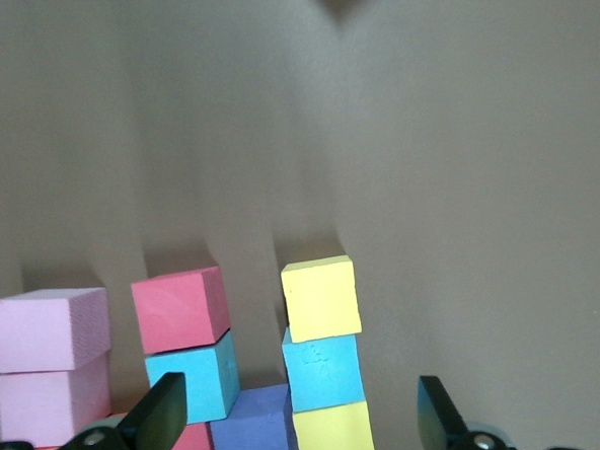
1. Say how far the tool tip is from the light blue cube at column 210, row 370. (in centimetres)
Roughly 18.3 centimetres.
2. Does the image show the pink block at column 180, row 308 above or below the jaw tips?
The pink block at column 180, row 308 appears above the jaw tips in the image.
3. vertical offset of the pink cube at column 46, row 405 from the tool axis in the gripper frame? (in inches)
The TCP, moving up or down in the gripper frame to center on the pink cube at column 46, row 405, needs to go 3.2 inches down.
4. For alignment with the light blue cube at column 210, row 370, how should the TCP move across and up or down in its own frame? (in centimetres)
The gripper should go 8.6 centimetres to the left and 5.2 centimetres down.
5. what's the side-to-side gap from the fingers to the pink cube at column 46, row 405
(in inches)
About 8.7 inches to the left.
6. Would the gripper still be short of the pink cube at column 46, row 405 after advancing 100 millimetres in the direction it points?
Yep.
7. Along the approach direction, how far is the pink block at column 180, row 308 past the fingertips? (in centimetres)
Around 15.4 centimetres forward.
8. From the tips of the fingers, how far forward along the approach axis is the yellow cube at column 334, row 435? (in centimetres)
Something like 15.0 centimetres.
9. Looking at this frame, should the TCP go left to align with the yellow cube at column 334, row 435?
Nope.
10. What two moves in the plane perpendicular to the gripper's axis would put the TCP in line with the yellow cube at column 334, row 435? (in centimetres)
Aligning the claw with the yellow cube at column 334, row 435 in the gripper frame takes 1.6 centimetres to the right and 10.7 centimetres down.
